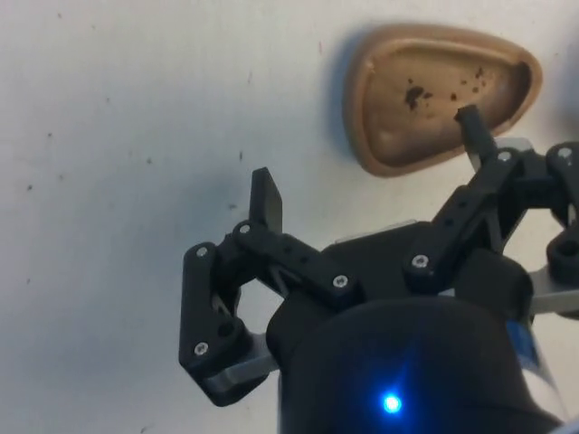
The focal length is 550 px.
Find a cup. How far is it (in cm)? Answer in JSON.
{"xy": [434, 95], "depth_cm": 27.7}
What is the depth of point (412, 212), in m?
0.33
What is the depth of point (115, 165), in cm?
29.6
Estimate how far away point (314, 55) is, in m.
0.27
